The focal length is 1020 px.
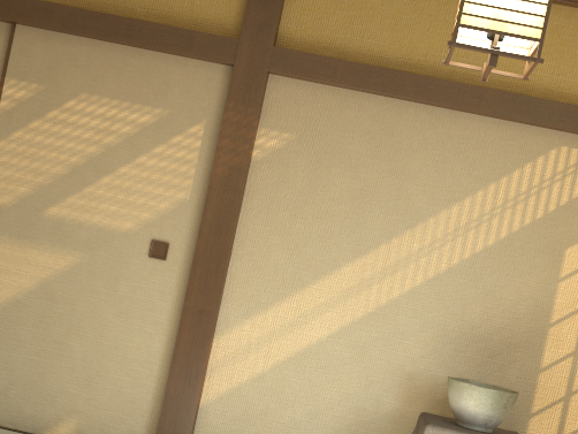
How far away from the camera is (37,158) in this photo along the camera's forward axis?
578 centimetres

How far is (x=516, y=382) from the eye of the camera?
5.48 m

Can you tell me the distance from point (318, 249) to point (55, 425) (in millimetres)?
1768

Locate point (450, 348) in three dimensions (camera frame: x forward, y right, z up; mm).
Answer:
(5518, 881, -715)

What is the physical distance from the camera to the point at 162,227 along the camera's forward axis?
224 inches

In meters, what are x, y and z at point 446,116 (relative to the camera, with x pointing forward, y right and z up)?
(5.60, 0.86, 0.54)

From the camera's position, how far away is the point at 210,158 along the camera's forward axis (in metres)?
5.70

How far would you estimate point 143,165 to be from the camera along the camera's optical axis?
5725 mm

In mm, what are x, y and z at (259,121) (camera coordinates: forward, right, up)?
(5685, -162, 525)

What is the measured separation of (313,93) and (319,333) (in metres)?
1.32

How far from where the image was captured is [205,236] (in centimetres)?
559

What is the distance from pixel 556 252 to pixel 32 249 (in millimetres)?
2896

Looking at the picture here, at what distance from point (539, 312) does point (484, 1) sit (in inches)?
127

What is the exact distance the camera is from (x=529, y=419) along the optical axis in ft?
17.9

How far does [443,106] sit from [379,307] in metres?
1.15

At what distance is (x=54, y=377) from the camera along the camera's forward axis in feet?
18.6

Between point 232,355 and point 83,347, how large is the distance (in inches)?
33.0

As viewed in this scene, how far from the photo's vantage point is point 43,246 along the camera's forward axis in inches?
226
